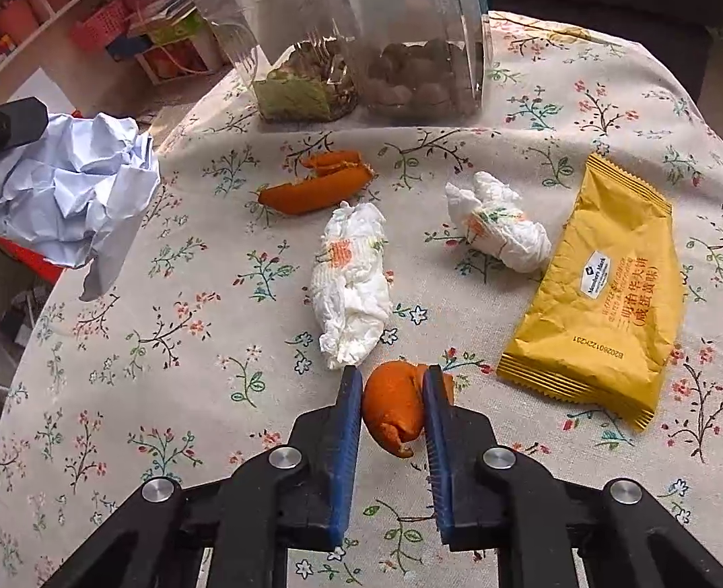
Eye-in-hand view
| point 616,298 observed depth (cm) | 17.0 |
| point 551,170 observed depth (cm) | 22.3 |
| point 441,382 observed depth (cm) | 11.1 |
| point 204,496 observed depth (cm) | 7.5 |
| point 676,211 observed depth (cm) | 19.2 |
